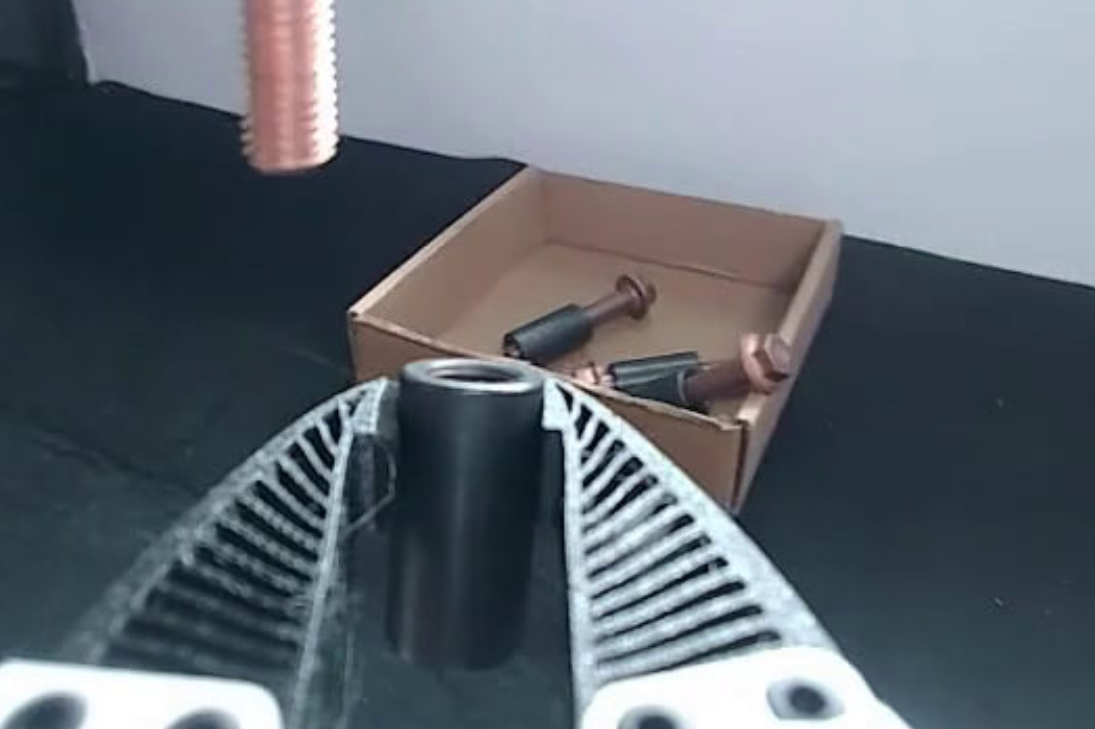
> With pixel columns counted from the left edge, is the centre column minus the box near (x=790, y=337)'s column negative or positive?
Negative
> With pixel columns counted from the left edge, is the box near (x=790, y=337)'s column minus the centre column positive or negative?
Positive
